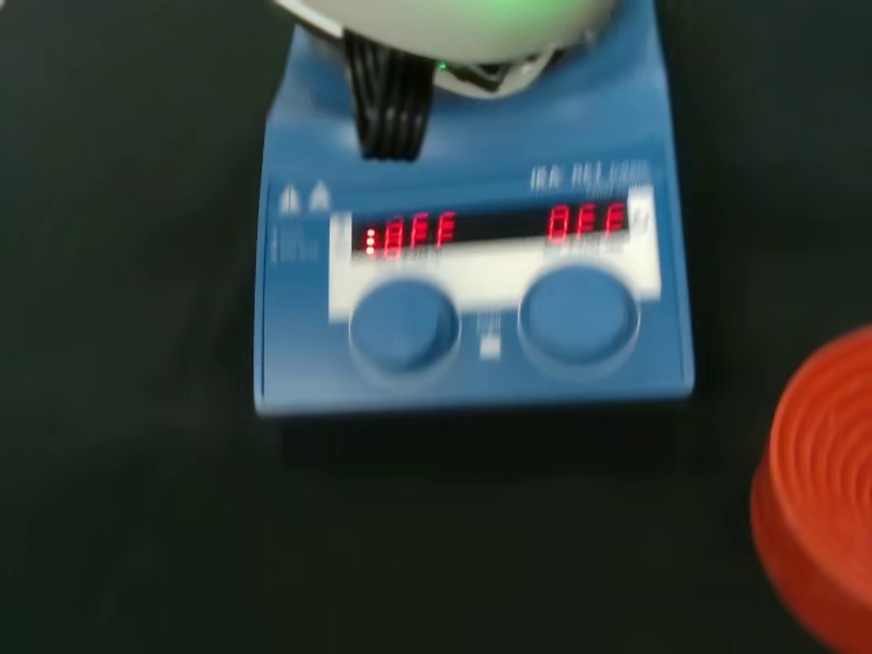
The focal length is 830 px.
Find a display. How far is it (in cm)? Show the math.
Location: (395, 237)
Edge pixels: (353, 240), (626, 215)
Size in pixels = √((626 − 353)² + (240 − 215)²) = 274 px
Actual size ≈ 10.1 cm
Distance = focal length × actual size / size in pixels = 830 × 10.1 / 274 = 30.6 cm
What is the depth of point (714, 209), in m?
0.345
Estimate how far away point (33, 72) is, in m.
0.474
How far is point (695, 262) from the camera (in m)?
0.332
